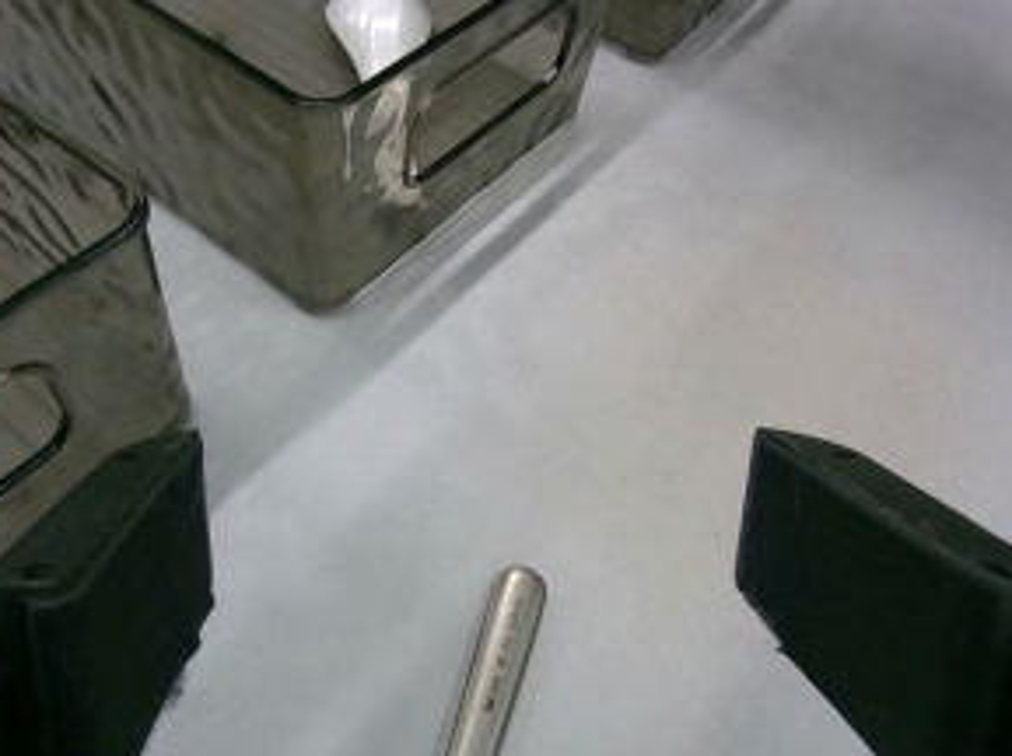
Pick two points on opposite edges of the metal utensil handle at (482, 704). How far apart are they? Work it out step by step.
Actual size ≈ 1.3 cm
Edge pixels: (459, 698), (512, 713)
Apparent size = √((512 − 459)² + (713 − 698)²) = 55 px
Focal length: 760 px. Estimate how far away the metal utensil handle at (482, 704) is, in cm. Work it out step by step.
Depth = focal length × actual size / apparent size = 760 × 1.3 / 55 = 18.0 cm
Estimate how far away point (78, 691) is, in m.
0.065
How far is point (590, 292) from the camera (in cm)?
25.2
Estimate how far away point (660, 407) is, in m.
0.230
